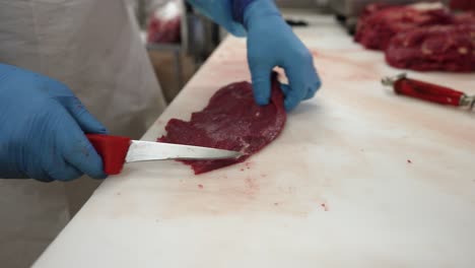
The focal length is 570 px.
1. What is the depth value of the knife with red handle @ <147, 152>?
68.6 centimeters
